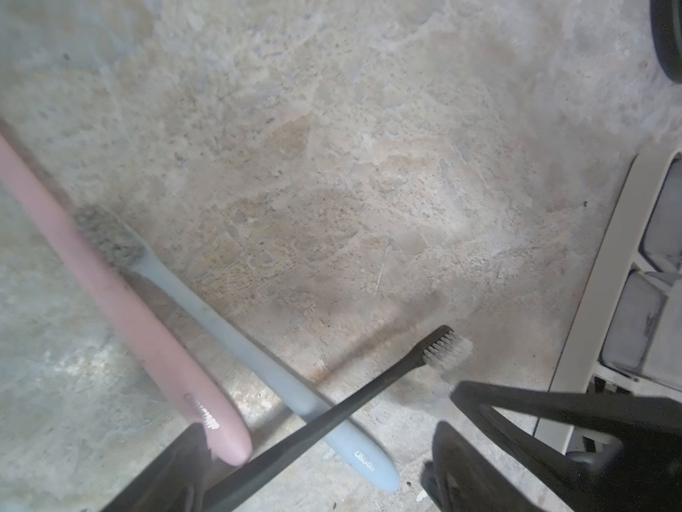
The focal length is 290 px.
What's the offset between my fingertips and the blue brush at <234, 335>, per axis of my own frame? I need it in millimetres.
Left by 34 millimeters, up by 16 millimeters, forward by 26 millimeters
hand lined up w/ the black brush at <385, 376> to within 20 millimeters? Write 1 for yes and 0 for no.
0
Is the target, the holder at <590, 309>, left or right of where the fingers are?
Right
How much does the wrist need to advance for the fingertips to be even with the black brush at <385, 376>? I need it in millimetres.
Approximately 37 millimeters
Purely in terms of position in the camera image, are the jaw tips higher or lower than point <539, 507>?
Higher
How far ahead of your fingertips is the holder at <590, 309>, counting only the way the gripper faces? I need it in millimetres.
Approximately 103 millimeters
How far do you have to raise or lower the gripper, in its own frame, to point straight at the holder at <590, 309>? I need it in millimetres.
Down by 26 millimeters
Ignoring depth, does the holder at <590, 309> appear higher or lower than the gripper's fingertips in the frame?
Higher
